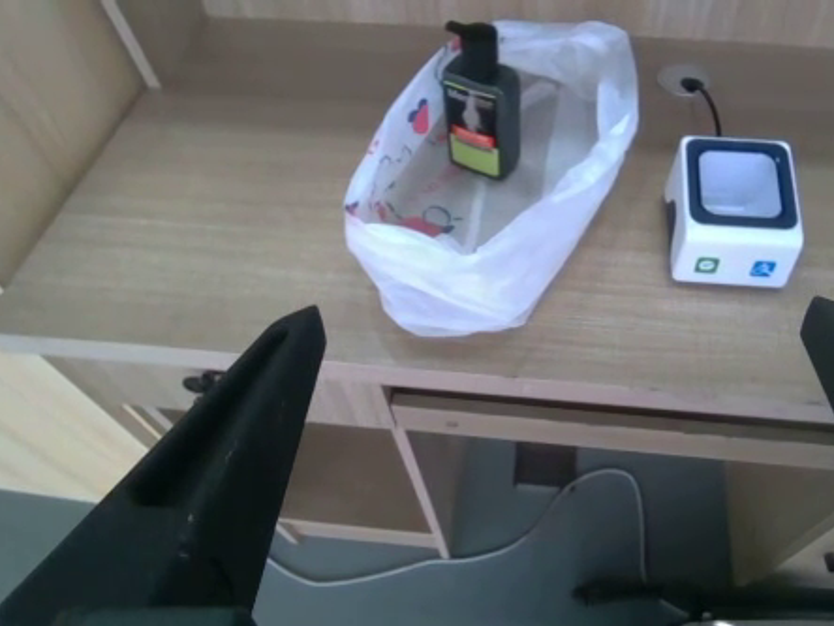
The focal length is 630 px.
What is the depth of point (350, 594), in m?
1.088
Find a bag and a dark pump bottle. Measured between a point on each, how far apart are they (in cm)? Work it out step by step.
Bag: pixel (425, 252), depth ≈ 43.2 cm
Dark pump bottle: pixel (479, 83), depth ≈ 52.4 cm
Gap across the image ≈ 16.0 cm
Depth gap = 52.4 - 43.2 = 9.2 cm
Total distance = √(gap across the image² + depth gap²) = √(16.0² + 9.2²) = 18.5 cm
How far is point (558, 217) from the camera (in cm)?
47.9
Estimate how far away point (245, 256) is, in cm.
55.4
